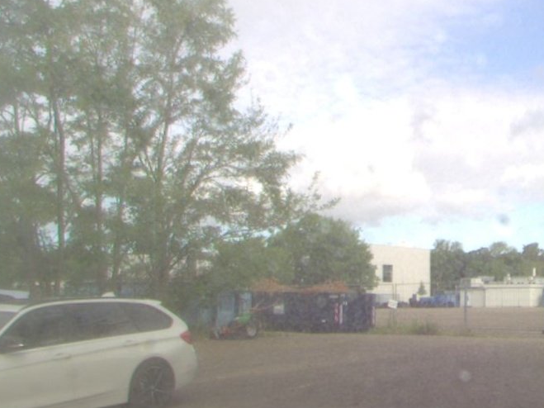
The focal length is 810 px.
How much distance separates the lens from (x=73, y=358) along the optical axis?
31.8 ft

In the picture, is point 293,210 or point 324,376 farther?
point 293,210

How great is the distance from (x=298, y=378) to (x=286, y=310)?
2030 cm

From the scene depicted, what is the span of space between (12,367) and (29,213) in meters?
8.01

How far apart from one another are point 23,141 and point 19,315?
914cm

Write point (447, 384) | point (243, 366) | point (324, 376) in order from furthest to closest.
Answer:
point (243, 366), point (324, 376), point (447, 384)

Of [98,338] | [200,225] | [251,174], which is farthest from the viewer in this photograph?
[200,225]

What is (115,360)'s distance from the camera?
10.1 m

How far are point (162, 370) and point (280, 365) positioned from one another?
16.3ft

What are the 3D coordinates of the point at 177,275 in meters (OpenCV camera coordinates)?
(-2.57, 1.99, 23.99)

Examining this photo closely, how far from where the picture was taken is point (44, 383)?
9349 millimetres

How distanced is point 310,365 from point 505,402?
5.72 meters

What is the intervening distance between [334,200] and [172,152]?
19.1 ft

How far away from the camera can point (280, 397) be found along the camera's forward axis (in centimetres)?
1105

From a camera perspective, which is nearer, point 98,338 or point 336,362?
point 98,338

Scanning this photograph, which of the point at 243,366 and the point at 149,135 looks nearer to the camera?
the point at 243,366

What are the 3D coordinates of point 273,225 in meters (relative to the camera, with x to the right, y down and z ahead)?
(0.10, 0.61, 23.26)

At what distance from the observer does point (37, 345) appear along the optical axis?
9352 mm

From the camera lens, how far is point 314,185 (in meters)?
24.1

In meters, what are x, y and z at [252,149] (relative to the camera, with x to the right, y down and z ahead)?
(-0.44, -1.40, 22.58)

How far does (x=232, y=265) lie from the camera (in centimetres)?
2443

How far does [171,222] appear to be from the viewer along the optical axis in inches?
808

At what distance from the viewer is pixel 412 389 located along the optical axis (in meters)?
11.4
